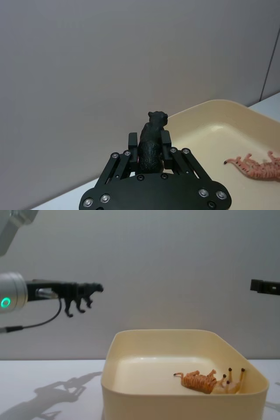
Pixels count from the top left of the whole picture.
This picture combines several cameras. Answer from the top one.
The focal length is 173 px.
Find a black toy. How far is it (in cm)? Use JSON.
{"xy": [152, 141], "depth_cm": 16.3}
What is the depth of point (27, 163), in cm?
27.9
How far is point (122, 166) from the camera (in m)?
0.142
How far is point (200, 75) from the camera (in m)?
0.386
